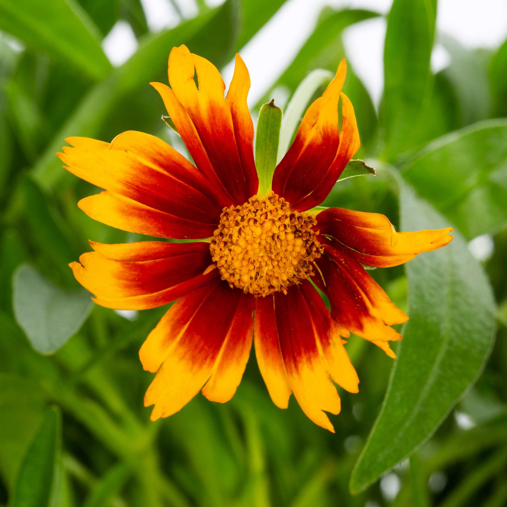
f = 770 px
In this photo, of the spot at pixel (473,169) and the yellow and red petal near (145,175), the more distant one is the spot at pixel (473,169).
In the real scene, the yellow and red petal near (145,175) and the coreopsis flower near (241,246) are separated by 2 centimetres, point to point.
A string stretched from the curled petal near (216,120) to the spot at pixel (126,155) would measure 1 centimetre.
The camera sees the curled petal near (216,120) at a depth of 9 centimetres.
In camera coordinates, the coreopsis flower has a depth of 10 centimetres.
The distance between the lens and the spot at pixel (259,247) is 10 centimetres.
